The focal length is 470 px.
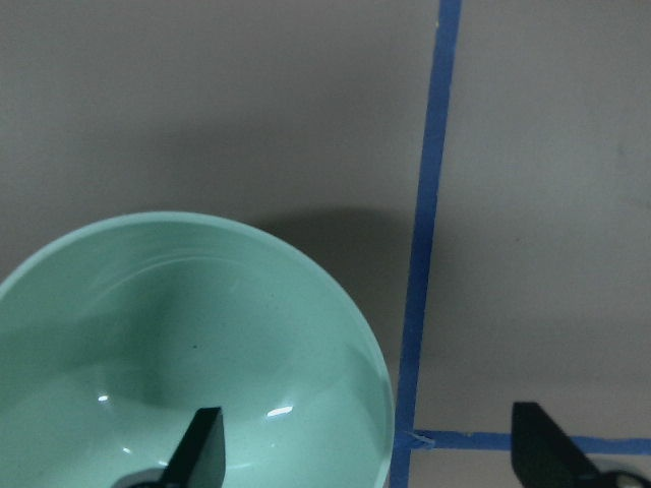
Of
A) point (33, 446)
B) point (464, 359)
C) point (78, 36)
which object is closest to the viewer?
point (33, 446)

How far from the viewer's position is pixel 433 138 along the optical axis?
210mm

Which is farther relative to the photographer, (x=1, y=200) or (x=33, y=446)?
(x=1, y=200)

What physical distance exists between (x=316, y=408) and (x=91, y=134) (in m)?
0.155

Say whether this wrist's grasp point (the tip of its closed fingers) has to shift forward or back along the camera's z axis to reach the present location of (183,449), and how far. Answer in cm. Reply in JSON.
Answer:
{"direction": "back", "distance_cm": 4.1}

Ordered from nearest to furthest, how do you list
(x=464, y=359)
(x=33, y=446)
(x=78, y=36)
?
(x=33, y=446), (x=78, y=36), (x=464, y=359)

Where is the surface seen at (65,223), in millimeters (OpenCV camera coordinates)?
(-118, -10, 212)

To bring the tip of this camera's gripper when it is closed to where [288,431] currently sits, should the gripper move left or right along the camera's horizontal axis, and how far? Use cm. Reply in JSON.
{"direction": "left", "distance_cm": 3.0}

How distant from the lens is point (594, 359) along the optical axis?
0.229m

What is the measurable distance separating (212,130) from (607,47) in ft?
0.579

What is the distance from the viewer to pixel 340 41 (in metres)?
0.202

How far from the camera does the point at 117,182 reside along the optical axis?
209 millimetres

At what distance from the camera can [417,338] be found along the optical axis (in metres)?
0.225

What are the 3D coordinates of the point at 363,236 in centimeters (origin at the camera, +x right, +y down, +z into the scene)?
(1.6, -0.4, 21.6)

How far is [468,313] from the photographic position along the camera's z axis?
224 mm

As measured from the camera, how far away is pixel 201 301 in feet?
0.680

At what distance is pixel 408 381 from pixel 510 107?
0.135 metres

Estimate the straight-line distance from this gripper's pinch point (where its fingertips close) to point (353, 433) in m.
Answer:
0.036

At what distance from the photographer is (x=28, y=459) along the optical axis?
6.96 inches

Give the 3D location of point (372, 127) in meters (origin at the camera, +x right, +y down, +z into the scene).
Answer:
(0.020, -0.052, 0.208)

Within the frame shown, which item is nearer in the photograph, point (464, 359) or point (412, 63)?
point (412, 63)

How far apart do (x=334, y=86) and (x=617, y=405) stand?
0.206 meters

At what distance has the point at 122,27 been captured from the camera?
19.9cm

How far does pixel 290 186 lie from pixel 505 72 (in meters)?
0.106

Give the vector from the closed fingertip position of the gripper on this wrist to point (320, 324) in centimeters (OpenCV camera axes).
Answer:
(-1.6, -2.4, 4.0)

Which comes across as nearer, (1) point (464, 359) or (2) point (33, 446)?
(2) point (33, 446)

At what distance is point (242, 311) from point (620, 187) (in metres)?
0.180
